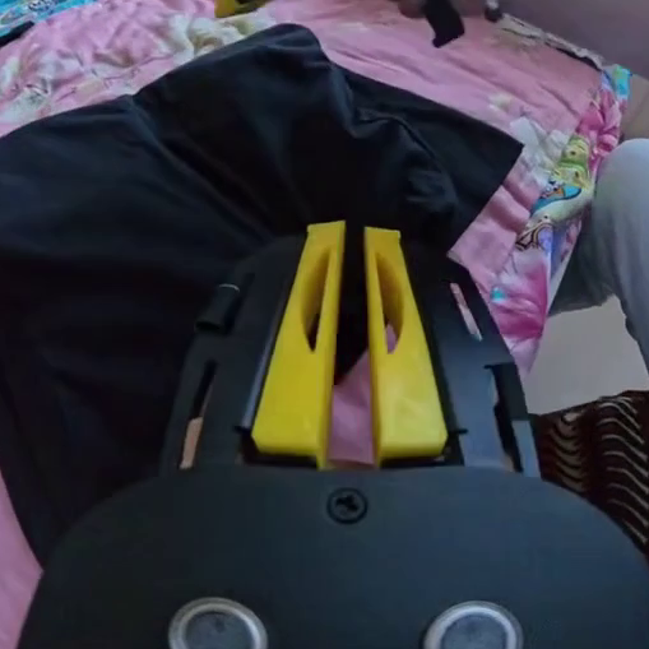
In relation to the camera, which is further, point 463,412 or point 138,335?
point 138,335

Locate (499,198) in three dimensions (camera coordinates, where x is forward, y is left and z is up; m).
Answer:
(0.295, -0.165, 0.112)

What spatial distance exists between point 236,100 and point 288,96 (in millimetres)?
49

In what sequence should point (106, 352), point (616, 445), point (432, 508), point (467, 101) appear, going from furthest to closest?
1. point (467, 101)
2. point (616, 445)
3. point (106, 352)
4. point (432, 508)

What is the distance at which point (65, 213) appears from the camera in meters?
0.23

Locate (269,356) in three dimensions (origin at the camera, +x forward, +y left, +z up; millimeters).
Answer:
(83, 12, -7)

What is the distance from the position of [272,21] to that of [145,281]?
0.47 meters

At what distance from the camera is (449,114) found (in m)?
0.33

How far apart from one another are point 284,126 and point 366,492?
0.29 metres

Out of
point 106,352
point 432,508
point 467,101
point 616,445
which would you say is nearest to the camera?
point 432,508

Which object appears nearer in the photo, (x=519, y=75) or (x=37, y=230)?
(x=37, y=230)

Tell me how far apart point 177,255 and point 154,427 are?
0.11m

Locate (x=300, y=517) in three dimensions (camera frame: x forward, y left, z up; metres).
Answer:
(0.055, 0.004, -0.031)

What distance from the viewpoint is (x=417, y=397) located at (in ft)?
0.24

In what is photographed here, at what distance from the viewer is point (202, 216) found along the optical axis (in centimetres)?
24.5

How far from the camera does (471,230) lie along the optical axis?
0.28 m

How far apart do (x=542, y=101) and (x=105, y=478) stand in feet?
2.00

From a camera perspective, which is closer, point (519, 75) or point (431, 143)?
point (431, 143)

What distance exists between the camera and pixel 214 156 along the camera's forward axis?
26.3 cm

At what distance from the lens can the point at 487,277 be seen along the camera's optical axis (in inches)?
10.64

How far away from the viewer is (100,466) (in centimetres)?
19.4

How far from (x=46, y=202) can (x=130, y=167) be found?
0.08 metres

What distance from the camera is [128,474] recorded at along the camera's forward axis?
196 millimetres
